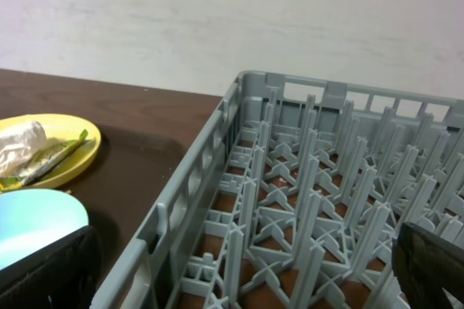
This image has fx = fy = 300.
**Is the fingertip distance to the blue bowl at pixel <5, 235> shorter than 120 mm?
a) Yes
b) No**
b)

